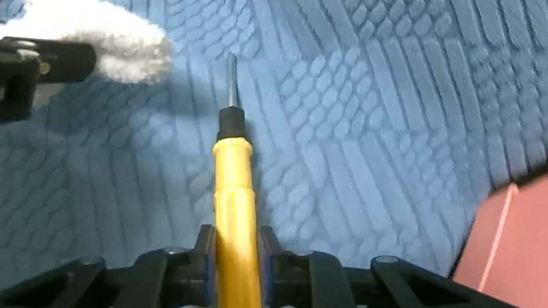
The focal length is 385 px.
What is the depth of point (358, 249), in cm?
20.2
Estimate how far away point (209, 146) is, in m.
0.21
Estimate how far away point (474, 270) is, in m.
0.18
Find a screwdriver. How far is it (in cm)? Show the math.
Position in the image: (234, 216)
Edges: (213, 199), (256, 196)
Size in the image = √((256 − 213)² + (199 − 196)²) = 43 px
Real size ≈ 1.7 cm
Depth = focal length × real size ÷ size in the image = 385 × 1.7 ÷ 43 = 15.2 cm
